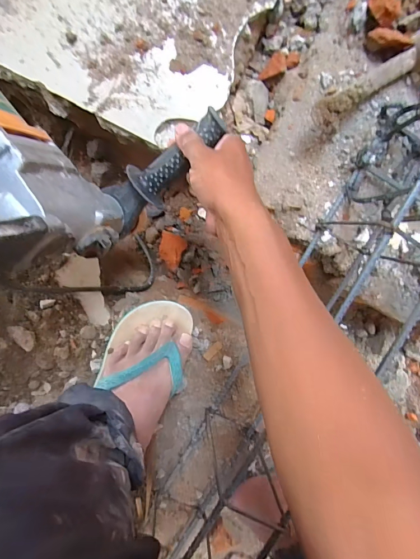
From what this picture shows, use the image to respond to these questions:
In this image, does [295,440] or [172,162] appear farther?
[172,162]

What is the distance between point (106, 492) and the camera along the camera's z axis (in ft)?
0.647

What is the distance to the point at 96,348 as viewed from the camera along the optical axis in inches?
19.98

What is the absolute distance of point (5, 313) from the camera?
0.480 metres

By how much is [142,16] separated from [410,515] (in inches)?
23.65

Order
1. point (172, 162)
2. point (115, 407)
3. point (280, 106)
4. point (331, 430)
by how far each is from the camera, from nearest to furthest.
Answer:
1. point (331, 430)
2. point (115, 407)
3. point (172, 162)
4. point (280, 106)

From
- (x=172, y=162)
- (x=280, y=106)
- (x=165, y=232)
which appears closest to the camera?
(x=172, y=162)

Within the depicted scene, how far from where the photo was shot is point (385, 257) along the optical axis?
1.857ft

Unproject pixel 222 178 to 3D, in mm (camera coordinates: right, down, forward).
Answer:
(12, -99, 322)

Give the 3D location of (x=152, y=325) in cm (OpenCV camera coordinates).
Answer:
(-8.8, 7.0, 50.3)

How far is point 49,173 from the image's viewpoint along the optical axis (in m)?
0.315

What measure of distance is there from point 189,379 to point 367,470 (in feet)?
1.202

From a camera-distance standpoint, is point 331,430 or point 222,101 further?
point 222,101

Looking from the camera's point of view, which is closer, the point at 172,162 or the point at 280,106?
the point at 172,162

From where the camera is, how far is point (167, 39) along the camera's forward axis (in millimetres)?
460

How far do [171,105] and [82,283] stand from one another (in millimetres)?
293

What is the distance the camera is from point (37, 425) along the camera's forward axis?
17.6 centimetres

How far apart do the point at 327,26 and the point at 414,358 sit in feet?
1.963

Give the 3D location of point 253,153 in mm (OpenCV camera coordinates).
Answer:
(69, -200, 523)

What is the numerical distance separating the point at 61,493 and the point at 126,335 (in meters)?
0.357

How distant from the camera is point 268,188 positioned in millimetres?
516

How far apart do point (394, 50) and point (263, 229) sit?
415mm

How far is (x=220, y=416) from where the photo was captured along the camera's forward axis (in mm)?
553
